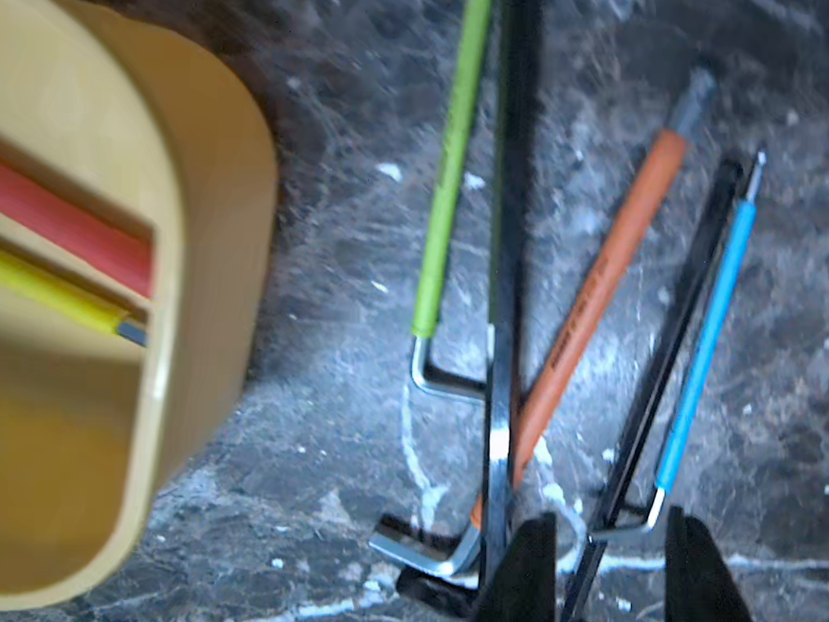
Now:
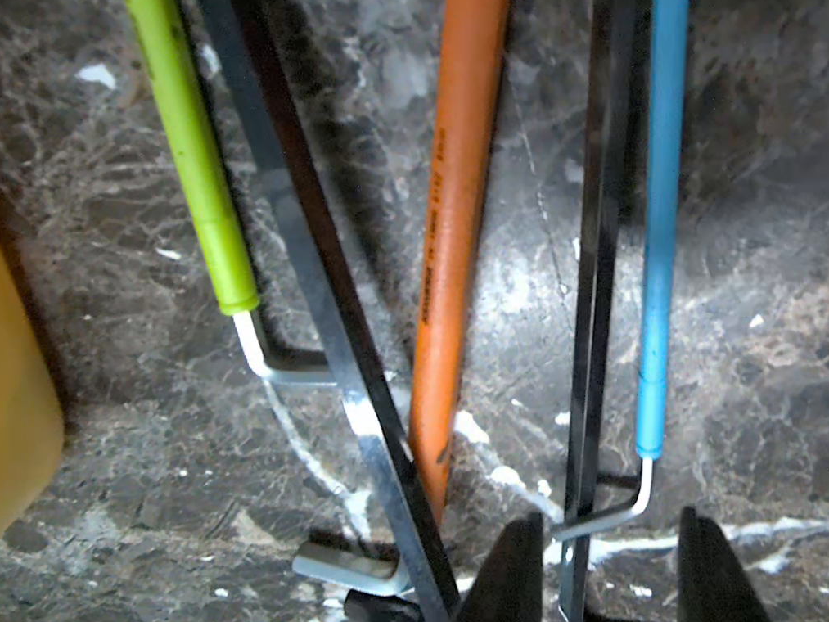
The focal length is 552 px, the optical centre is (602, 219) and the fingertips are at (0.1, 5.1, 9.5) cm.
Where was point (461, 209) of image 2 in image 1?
[599, 304]
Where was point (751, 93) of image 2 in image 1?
[772, 276]
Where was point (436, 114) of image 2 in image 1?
[600, 247]
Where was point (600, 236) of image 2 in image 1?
[674, 339]
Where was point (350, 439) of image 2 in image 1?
[450, 443]
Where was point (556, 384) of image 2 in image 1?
[611, 428]
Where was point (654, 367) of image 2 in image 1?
[682, 428]
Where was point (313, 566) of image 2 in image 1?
[385, 542]
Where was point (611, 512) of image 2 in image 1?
[626, 527]
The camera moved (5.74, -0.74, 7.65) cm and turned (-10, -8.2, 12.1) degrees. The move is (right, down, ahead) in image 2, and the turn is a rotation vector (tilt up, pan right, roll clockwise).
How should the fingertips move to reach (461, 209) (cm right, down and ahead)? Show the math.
Same point in image 1: (599, 304)
Lens distortion: small
Corrected for the turn = (599, 304) rotated by (10, 8.2, -12.1) degrees = (685, 198)
Parallax in x = 685 - 461 = 224 px
Pixels from centre = 685 - 602 = 83 px
Depth = (focal length * move right - pixels from centre * move ahead) / parallax = (552 * 5.74 - 83 * 7.65) / 224 = (3168.48 - 634.95) / 224 = 2533.53 / 224 = 11.3 cm
Right of the camera = (x - centre x) * depth / focal length = (461 - 602) * 11.3 / 552 = -2.9 cm
Down from the camera = (y - centre y) * depth / focal length = (209 - 219) * 11.3 / 552 = -0.2 cm
Offset = (right, down, depth) - fingertips = (-2.9, -0.2, 11.3) - (0.1, 5.1, 9.5) = (-3.0, -5.3, 1.8) cm
Between the fingers? no
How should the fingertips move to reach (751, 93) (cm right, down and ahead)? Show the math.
Same point in image 1: (772, 276)
Lens distortion: small
Corrected for the turn = (772, 276) rotated by (10, 8.2, -12.1) degrees = (862, 133)
Parallax in x = 862 - 751 = 111 px
Pixels from centre = 862 - 602 = 260 px
Depth = (focal length * move right - pixels from centre * move ahead) / parallax = (552 * 5.74 - 260 * 7.65) / 111 = (3168.48 - 1989) / 111 = 1179.48 / 111 = 10.6 cm
Right of the camera = (x - centre x) * depth / focal length = (751 - 602) * 10.6 / 552 = 2.9 cm
Down from the camera = (y - centre y) * depth / focal length = (93 - 219) * 10.6 / 552 = -2.4 cm
Offset = (right, down, depth) - fingertips = (2.9, -2.4, 10.6) - (0.1, 5.1, 9.5) = (2.8, -7.5, 1.1) cm
Between the fingers? no
